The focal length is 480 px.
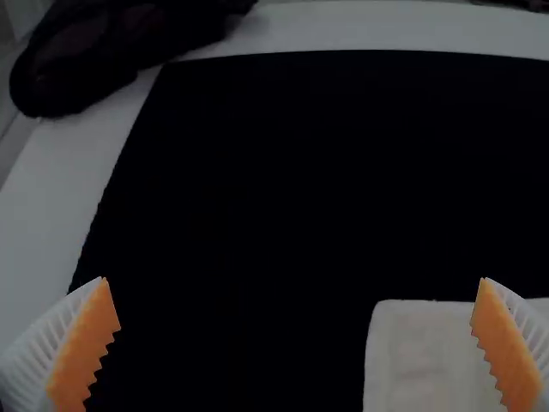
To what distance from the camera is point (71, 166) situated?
0.559m

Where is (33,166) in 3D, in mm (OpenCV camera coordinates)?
(-379, -68, 569)

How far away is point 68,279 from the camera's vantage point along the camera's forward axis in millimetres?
427

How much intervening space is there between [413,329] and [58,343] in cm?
31.5

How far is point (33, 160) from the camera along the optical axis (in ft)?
1.897

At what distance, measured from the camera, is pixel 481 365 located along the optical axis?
13.18 inches

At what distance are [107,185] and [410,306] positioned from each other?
0.361 m

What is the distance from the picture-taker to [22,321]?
0.392 metres

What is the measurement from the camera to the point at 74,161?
0.566 metres

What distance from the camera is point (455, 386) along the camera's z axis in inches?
12.81

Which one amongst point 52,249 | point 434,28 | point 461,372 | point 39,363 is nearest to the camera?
point 39,363

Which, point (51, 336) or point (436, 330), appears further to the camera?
point (436, 330)

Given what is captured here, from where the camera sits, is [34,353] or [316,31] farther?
[316,31]

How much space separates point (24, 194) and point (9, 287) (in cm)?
15.7

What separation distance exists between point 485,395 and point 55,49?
70.2 centimetres

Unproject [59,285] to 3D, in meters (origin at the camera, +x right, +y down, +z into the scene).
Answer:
(-0.246, 0.073, 0.422)

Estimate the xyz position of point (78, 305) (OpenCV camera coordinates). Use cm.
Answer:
(-5.6, 2.3, 10.5)

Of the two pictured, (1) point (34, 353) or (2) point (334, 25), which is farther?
(2) point (334, 25)

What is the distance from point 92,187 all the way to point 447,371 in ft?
1.451

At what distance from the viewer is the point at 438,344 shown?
0.352m

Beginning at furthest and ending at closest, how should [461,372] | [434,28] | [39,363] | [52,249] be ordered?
[434,28]
[52,249]
[461,372]
[39,363]

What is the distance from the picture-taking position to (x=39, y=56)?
0.591 meters

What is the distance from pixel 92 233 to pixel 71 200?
8.1cm
